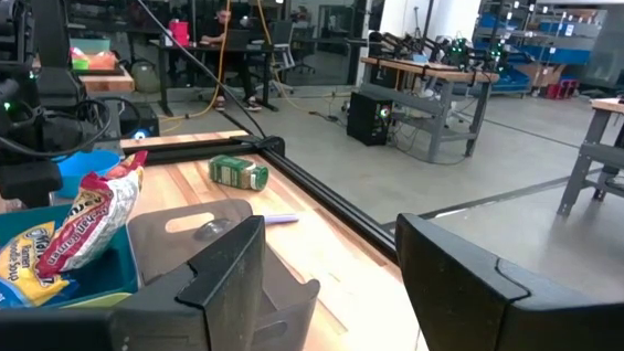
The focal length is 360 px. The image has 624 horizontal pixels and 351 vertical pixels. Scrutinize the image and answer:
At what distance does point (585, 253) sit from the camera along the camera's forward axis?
7.096 feet

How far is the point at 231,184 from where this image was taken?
2.177 ft

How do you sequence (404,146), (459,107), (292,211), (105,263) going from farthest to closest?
(459,107) → (404,146) → (292,211) → (105,263)

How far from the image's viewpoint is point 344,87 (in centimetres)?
570.6

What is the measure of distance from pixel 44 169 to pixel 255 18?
458.5 centimetres

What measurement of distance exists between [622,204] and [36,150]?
3.667 m

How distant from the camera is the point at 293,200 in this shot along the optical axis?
2.084ft

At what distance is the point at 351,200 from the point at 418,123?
4.246 feet

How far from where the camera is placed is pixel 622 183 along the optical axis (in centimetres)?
264.2

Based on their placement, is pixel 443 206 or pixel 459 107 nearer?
pixel 443 206

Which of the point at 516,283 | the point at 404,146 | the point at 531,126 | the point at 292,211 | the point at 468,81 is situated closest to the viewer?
the point at 516,283

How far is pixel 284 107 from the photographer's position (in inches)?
192.20

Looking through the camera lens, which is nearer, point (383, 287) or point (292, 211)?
point (383, 287)

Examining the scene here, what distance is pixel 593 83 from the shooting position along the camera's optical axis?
18.260 ft

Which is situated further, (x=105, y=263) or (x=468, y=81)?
(x=468, y=81)

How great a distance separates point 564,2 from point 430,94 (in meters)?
3.696

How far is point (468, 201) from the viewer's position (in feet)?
8.744

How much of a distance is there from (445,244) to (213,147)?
785mm

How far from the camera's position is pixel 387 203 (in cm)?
253.7

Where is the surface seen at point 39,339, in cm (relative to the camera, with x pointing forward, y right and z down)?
(3.3, -2.6, 1.6)

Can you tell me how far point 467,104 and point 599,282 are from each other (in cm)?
242.8

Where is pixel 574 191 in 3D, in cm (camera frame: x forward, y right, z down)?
(253.7, 183.6, 11.2)

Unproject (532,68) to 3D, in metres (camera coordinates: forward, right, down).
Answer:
(5.675, 3.455, -1.669)
